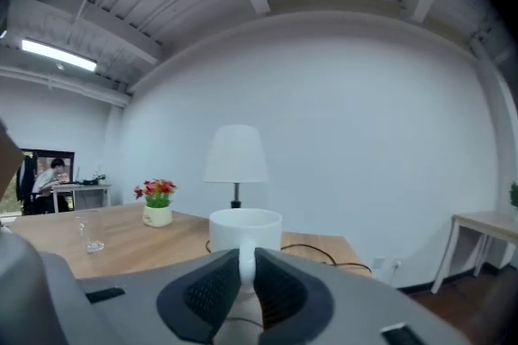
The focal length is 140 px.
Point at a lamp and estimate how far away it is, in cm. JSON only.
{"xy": [236, 158], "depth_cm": 34.7}
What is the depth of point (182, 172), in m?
0.89
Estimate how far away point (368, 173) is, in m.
0.47
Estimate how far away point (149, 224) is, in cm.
46.0
